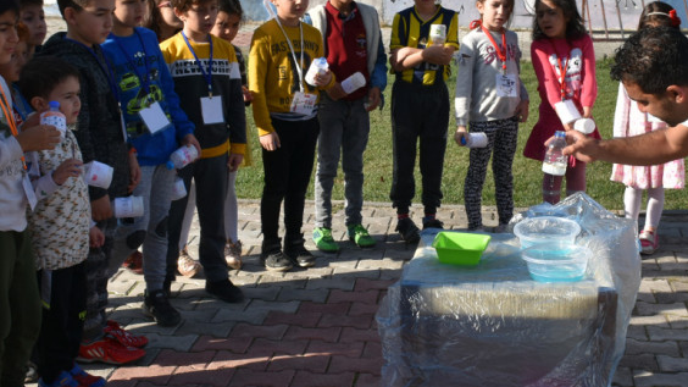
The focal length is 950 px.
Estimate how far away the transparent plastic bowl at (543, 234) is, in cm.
394.6
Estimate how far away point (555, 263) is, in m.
3.584
